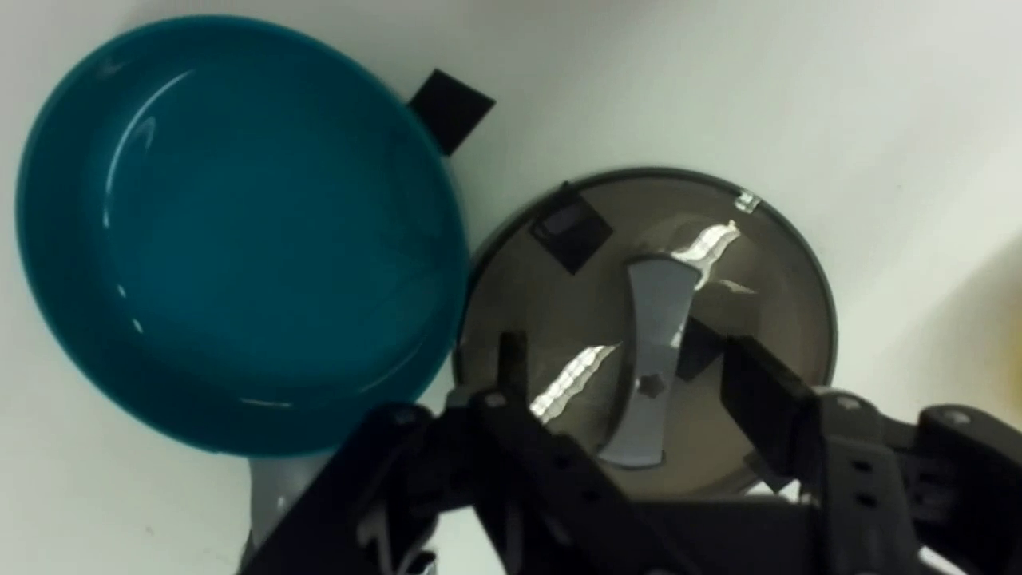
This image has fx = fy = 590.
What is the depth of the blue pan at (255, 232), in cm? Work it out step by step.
True span ~ 11.7 cm
Opposite edges: (58, 340), (422, 125)
Span in the image = sqrt((422 - 58)**2 + (340 - 125)**2) = 423 px
Distance from the camera = focal length * true span / span in the image = 590 * 11.7 / 423 = 16.3 cm
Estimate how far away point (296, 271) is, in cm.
17.2
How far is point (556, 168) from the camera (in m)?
0.165
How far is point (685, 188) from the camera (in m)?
0.163
